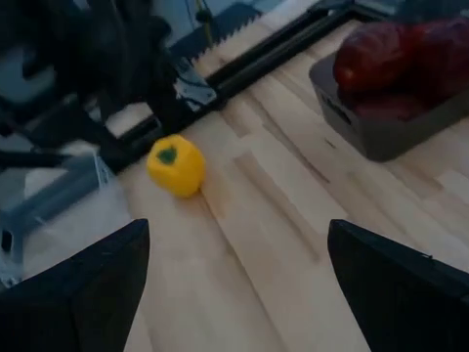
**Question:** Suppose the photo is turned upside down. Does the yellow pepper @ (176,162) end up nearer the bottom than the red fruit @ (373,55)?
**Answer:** no

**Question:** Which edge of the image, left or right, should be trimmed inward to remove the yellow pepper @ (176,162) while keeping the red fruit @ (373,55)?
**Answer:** left

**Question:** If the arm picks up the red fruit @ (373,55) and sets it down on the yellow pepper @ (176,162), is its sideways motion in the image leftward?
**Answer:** yes

